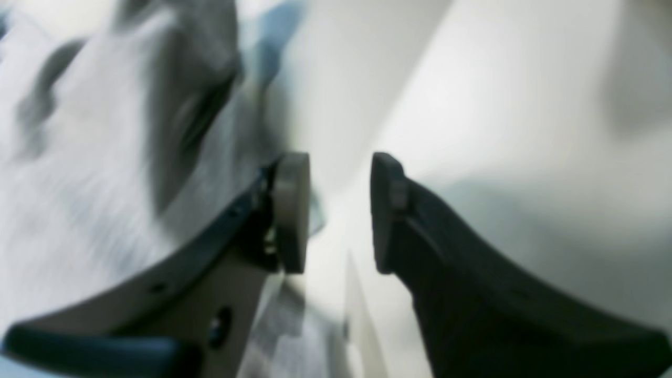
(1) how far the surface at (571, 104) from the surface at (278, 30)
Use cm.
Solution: Roughly 20.1 centimeters.
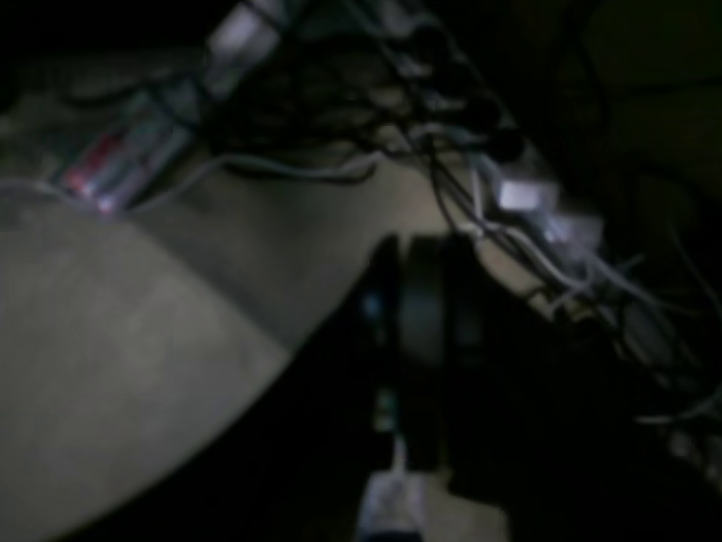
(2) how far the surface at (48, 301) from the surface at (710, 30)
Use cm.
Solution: Roughly 84.1 centimeters.
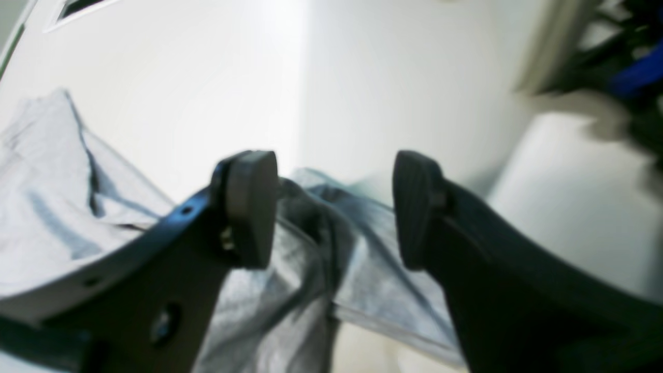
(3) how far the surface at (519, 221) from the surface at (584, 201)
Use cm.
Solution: Roughly 4.2 centimeters.
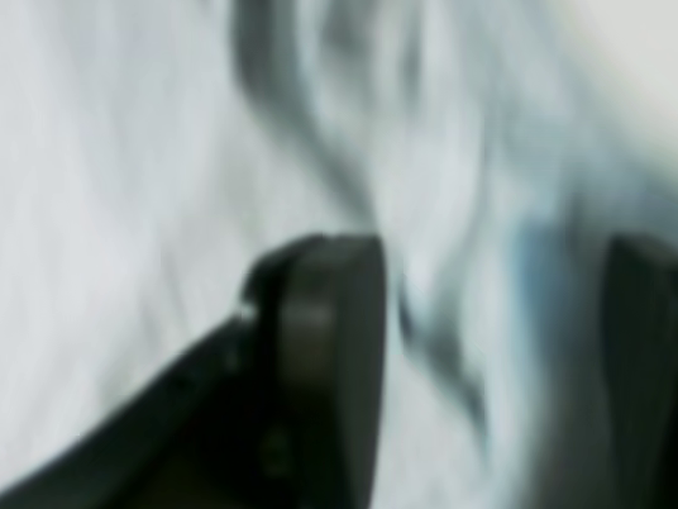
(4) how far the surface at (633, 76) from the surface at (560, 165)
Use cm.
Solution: Roughly 2.7 centimeters.
